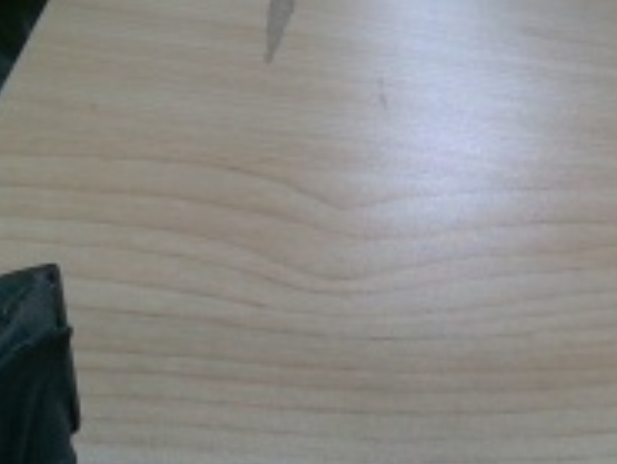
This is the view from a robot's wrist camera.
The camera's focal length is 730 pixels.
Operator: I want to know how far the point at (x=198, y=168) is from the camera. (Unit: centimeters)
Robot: 18.9 cm.
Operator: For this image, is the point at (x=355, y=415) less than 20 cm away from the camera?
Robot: Yes.
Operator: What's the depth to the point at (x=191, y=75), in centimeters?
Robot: 22.0 cm.
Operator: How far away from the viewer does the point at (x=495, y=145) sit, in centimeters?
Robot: 21.3 cm.
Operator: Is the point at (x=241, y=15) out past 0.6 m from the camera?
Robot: No.
